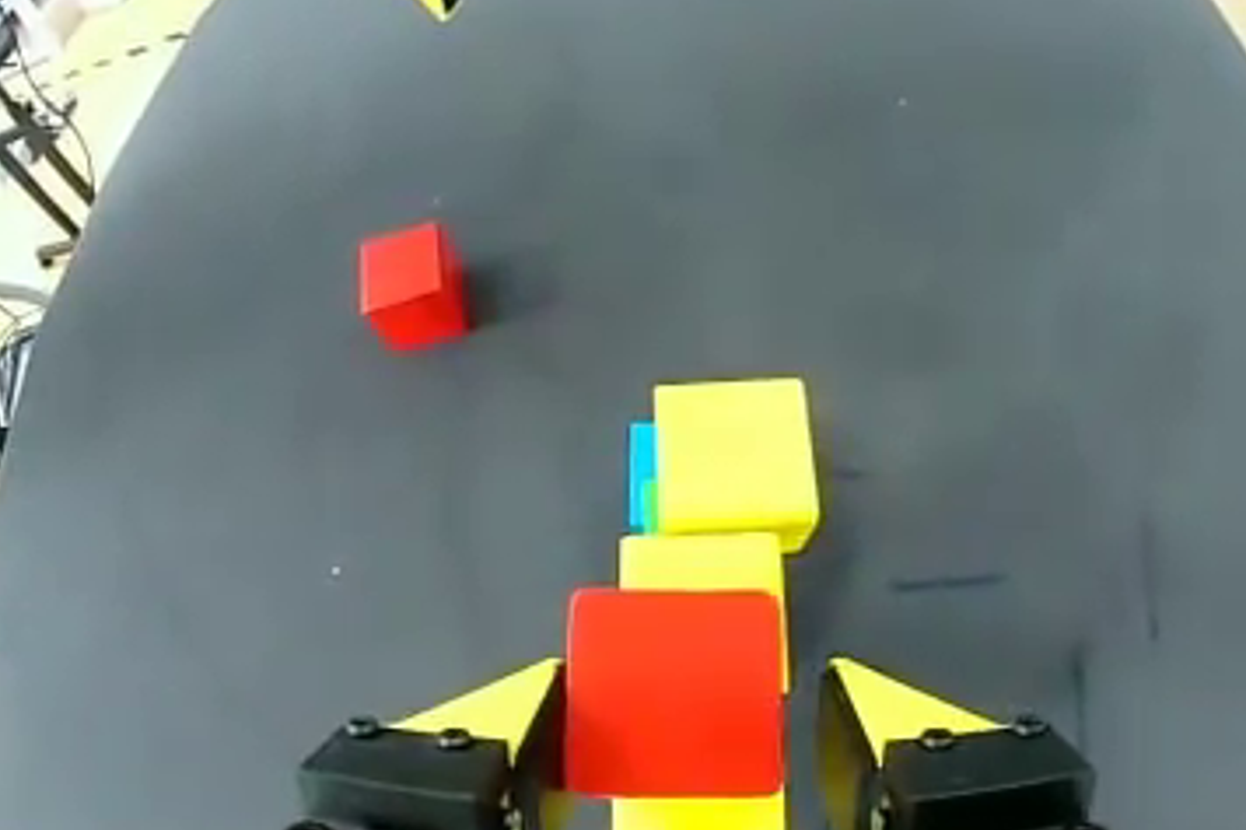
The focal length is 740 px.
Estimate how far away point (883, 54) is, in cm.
31.3
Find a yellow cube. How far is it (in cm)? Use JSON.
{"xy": [736, 464], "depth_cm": 13.9}
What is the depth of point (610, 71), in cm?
30.7
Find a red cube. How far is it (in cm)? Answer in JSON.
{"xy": [407, 271], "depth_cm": 23.0}
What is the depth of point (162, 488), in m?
0.23
